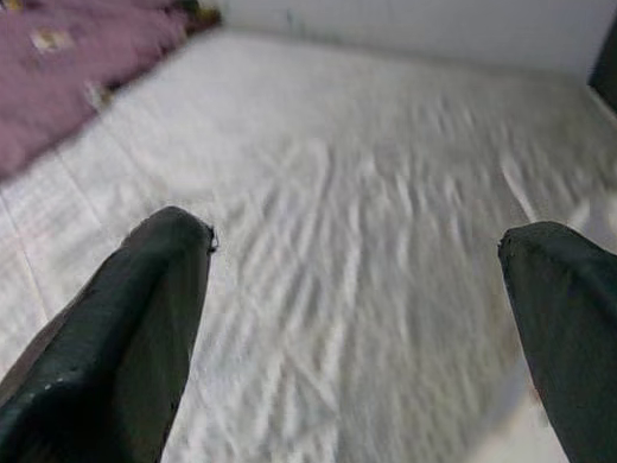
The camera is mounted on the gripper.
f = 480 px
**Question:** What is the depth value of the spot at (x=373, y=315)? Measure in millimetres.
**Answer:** 560

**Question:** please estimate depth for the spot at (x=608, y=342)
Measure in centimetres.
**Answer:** 6.7

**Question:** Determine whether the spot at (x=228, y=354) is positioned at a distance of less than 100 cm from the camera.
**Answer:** yes

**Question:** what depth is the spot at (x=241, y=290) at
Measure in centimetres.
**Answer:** 57.2

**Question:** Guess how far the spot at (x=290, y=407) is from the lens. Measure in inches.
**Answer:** 18.1

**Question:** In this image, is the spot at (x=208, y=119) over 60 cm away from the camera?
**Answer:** yes

